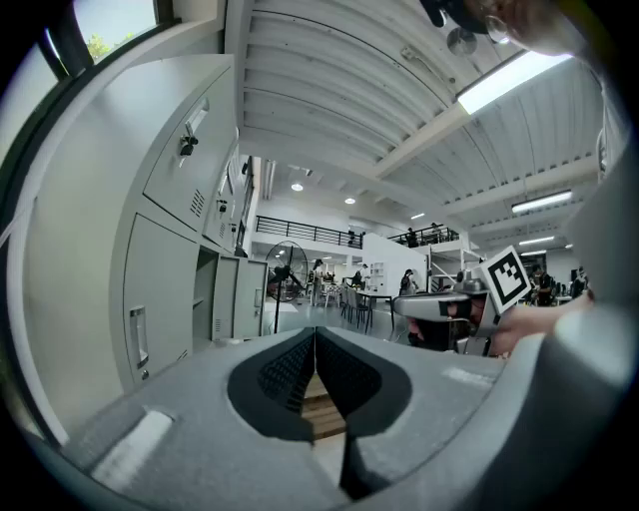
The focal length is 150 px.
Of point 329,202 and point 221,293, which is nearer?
point 221,293

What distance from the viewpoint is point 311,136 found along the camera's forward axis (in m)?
1.54

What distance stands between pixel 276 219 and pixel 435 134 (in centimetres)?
581.8

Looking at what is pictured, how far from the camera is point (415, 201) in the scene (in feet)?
7.23

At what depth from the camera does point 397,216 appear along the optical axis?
18.599 ft

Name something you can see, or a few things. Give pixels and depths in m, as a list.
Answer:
- open door [247, 297]: 0.711 m

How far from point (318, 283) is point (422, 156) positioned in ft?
13.70

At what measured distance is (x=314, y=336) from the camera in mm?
96

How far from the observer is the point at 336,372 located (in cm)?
7.7

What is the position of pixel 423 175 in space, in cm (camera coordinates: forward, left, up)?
(189.2, -165.7, 120.0)

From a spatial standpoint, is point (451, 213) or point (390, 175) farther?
point (451, 213)

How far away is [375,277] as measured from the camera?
5.92 m

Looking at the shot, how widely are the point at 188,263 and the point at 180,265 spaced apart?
46mm

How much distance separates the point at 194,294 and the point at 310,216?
225.69 inches

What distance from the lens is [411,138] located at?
1.27 metres

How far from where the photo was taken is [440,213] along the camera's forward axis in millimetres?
2467

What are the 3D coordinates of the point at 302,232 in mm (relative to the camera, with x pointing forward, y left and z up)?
(6141, 597, 849)
